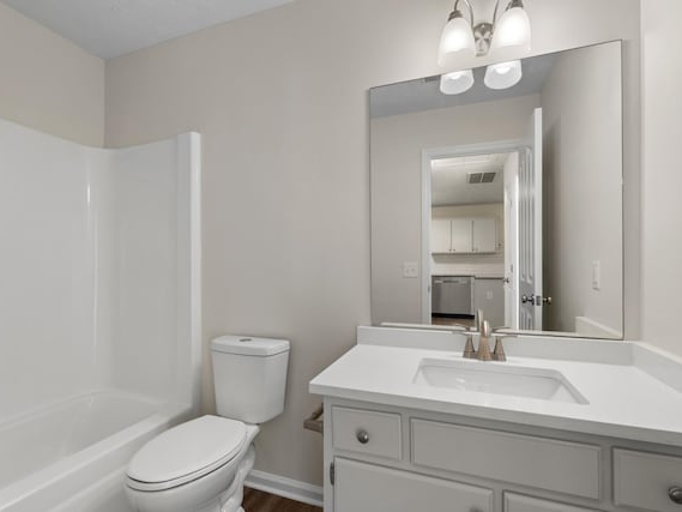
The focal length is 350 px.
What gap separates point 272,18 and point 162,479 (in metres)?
2.07

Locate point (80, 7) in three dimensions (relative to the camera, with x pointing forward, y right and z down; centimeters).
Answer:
(176, -132, -126)

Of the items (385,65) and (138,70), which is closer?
(385,65)

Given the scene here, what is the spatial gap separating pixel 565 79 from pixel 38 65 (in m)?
2.58

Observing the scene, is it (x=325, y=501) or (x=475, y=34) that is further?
(x=475, y=34)

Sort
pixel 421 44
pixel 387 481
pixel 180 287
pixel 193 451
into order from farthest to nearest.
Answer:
1. pixel 180 287
2. pixel 421 44
3. pixel 193 451
4. pixel 387 481

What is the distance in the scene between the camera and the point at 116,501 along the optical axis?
137 centimetres

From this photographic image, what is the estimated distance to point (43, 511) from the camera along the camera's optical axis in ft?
3.74

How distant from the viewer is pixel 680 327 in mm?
1055

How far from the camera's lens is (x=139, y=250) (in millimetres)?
2051

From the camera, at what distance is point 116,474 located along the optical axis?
1.38 meters

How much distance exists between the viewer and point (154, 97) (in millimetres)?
2086

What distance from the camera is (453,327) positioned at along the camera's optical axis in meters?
1.49

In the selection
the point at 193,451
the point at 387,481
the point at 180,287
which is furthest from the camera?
the point at 180,287

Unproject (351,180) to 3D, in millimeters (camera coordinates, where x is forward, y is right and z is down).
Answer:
(1654, 48, -353)

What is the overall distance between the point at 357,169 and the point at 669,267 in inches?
45.3

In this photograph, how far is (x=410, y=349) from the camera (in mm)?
1516

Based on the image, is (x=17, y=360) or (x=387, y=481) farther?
(x=17, y=360)

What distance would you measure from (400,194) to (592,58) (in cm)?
83

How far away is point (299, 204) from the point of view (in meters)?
1.75

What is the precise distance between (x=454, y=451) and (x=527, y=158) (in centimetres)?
110

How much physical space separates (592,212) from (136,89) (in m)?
2.49

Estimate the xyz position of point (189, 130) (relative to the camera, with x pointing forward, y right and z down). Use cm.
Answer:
(200, -87, -72)
